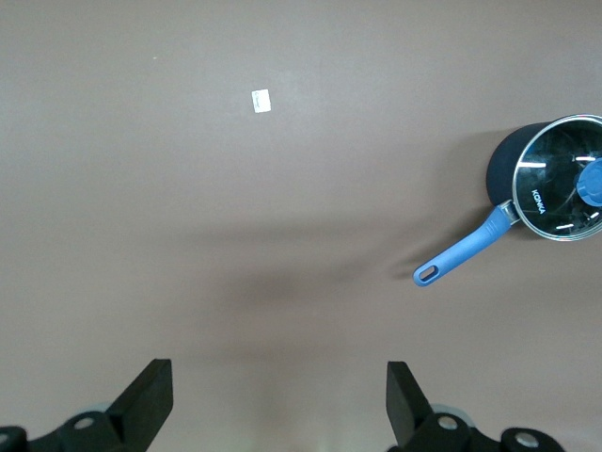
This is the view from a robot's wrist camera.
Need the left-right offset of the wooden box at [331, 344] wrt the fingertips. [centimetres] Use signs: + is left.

Can't see any wooden box.

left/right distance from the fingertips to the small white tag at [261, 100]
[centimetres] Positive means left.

5.2

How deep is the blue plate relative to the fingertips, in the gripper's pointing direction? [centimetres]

Not in the image.

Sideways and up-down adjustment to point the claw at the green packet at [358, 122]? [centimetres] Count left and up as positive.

Not in the image.

